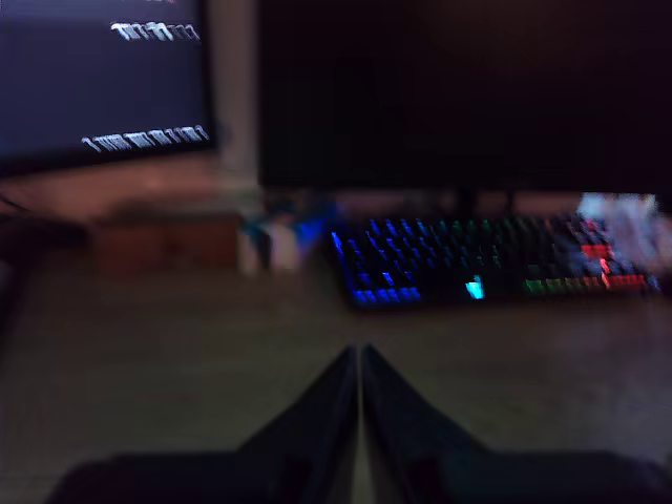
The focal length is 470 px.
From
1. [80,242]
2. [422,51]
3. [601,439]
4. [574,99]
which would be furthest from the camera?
[80,242]

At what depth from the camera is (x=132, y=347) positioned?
409 mm

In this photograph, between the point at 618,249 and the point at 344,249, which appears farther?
the point at 618,249

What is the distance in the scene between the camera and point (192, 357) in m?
0.406

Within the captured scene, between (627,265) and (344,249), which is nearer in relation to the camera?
(344,249)

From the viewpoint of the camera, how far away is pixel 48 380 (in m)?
0.370

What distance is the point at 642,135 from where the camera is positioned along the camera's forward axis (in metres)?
0.499

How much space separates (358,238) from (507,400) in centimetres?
22.6

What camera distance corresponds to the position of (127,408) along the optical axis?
0.354 meters

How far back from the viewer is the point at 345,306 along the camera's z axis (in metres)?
0.488

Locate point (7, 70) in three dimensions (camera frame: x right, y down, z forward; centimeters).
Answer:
(-22.9, -12.9, 32.8)

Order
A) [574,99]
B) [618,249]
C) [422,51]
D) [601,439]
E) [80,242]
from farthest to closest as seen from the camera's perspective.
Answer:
[618,249] > [80,242] > [574,99] > [422,51] > [601,439]

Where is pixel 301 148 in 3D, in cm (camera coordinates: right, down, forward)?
(-3.5, -10.2, 44.7)

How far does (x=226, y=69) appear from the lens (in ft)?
1.522

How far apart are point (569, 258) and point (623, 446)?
0.233 metres

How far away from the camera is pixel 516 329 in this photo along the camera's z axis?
48.3 centimetres

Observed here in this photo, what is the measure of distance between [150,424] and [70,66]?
272 mm

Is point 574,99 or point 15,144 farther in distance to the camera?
point 574,99

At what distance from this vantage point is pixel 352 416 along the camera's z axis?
103 millimetres

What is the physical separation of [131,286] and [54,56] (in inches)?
8.68

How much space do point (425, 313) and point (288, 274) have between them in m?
0.155

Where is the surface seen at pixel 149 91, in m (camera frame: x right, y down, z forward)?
(-0.162, -0.141, 0.407)

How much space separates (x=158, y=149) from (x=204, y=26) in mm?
116
